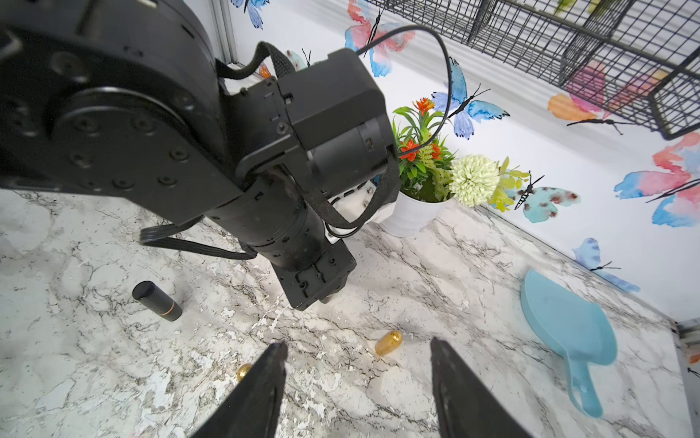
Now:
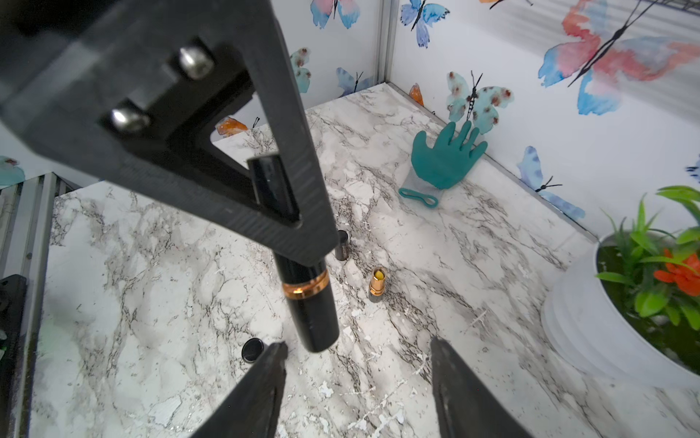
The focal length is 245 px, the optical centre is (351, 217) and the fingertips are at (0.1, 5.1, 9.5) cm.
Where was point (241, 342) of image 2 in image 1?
[132, 310]
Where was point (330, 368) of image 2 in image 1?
[228, 297]
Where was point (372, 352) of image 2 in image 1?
[261, 274]
